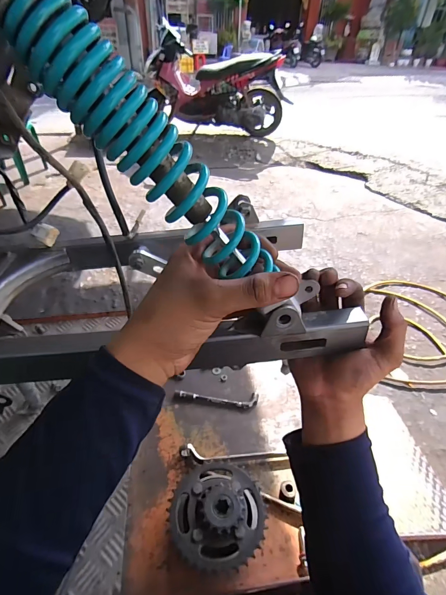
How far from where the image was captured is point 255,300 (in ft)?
0.694

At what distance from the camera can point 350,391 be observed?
0.966 feet

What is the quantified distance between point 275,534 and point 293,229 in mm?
452

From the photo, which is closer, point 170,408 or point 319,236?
point 170,408

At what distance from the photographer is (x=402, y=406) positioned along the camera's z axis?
1149mm

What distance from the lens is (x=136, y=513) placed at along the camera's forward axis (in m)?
0.498

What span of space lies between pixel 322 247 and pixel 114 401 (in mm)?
2006

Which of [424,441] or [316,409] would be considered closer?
[316,409]

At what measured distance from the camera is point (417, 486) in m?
0.896

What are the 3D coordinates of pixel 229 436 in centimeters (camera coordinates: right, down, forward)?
(1.2, 25.7, 59.5)

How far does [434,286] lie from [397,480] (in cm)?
124.5

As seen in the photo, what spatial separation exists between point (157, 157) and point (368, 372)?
24.5 centimetres

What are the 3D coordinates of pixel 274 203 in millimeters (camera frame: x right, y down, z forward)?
(415, -760, 2616)

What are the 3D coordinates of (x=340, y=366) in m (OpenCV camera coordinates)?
(0.108, 0.064, 0.297)

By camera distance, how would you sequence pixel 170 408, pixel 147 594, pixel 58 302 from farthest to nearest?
1. pixel 58 302
2. pixel 170 408
3. pixel 147 594

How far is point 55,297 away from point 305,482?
1565 millimetres

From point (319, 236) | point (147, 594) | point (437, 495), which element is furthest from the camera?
point (319, 236)

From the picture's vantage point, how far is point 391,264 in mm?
1914

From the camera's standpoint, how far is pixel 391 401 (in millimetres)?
1166

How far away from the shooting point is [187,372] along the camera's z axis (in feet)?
2.331

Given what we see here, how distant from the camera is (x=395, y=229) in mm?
2288

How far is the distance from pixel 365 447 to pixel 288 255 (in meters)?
1.717
